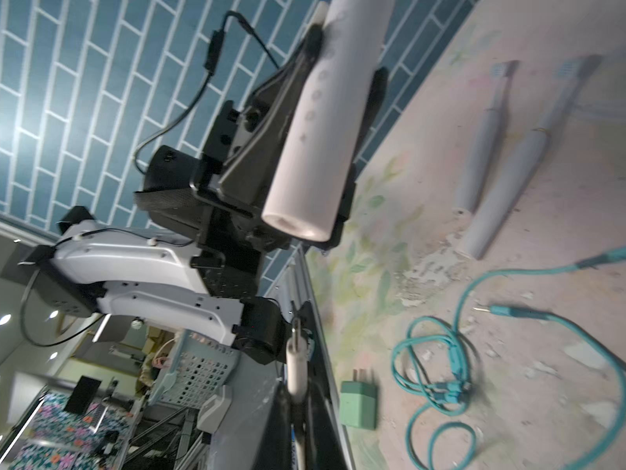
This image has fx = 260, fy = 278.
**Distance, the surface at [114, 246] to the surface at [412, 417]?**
390 millimetres

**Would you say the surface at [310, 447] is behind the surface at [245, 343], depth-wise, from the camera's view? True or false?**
False

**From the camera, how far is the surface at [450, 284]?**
The surface at [450, 284] sits about 309 millimetres away.

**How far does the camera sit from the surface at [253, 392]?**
About 590 millimetres.

